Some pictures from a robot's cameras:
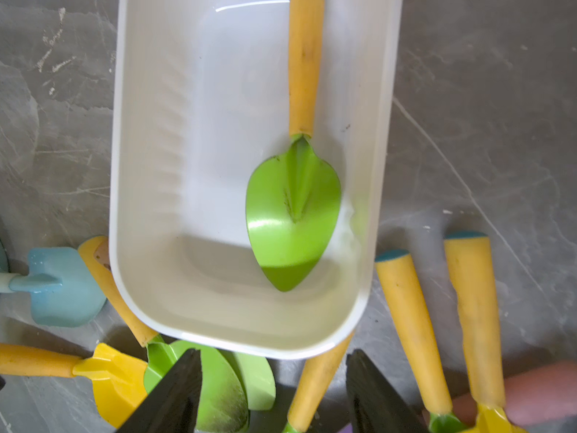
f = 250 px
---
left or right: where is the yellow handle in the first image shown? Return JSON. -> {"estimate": "right"}
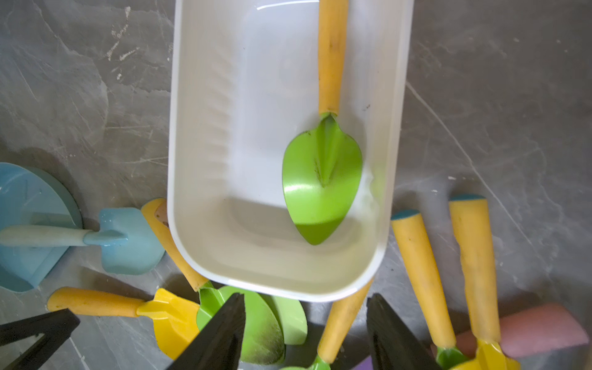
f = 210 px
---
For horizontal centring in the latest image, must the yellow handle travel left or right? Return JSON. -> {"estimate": "left"}
